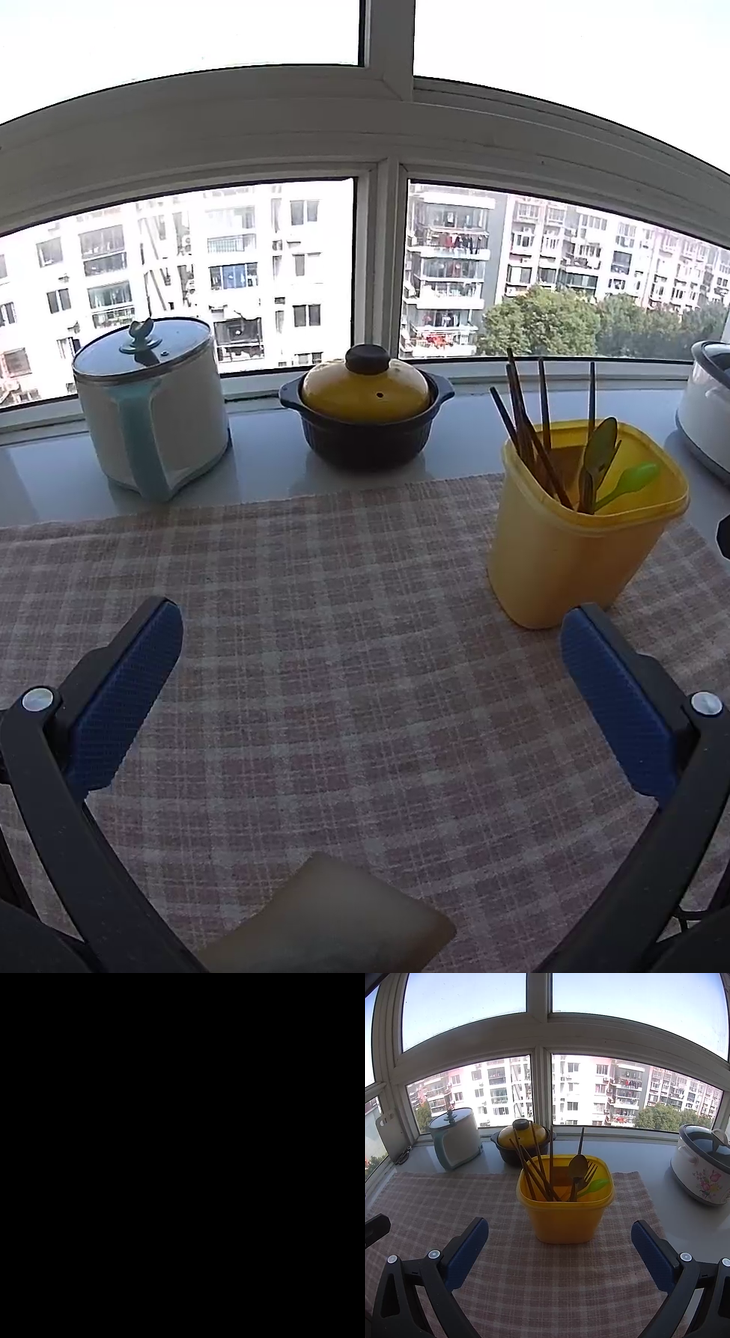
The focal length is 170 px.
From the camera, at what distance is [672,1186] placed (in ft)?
1.339

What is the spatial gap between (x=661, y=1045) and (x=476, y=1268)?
791 mm

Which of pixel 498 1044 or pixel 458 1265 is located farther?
pixel 498 1044

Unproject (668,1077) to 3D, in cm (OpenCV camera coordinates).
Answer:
(46.9, -32.3, 51.1)

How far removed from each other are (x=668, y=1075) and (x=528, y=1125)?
574mm

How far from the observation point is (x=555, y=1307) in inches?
7.92

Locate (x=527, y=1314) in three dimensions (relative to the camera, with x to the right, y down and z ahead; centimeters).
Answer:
(-3.8, 25.7, 19.0)

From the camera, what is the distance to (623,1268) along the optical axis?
24.7 cm

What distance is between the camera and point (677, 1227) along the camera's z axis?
294 millimetres

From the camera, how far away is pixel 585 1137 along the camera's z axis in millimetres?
650

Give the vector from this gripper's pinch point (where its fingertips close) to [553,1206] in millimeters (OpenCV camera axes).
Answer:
(-1, 20, 91)

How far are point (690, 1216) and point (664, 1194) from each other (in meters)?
0.100

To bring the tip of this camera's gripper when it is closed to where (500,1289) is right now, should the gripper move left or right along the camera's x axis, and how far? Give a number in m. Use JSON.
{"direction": "left", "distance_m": 0.097}

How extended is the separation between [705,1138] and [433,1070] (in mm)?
1024

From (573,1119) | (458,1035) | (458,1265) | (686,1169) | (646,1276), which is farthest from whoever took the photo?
(573,1119)

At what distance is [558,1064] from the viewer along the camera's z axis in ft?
1.776

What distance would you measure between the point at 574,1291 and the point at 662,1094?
2.367 ft

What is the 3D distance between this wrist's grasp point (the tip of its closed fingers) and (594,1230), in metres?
0.186

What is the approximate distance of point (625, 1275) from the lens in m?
0.234

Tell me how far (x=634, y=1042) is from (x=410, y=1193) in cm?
86.3

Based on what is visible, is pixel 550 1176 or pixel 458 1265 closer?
pixel 458 1265

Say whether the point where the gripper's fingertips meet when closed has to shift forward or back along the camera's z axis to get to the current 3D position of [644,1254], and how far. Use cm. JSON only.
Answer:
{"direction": "back", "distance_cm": 5.1}

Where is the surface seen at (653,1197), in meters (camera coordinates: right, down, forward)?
(0.275, 0.107, 0.382)

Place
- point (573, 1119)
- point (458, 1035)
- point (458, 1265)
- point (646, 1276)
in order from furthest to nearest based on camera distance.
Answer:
1. point (573, 1119)
2. point (458, 1035)
3. point (646, 1276)
4. point (458, 1265)

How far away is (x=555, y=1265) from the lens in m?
0.270

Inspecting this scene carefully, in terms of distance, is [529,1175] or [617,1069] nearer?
[529,1175]

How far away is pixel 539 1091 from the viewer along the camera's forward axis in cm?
56.3
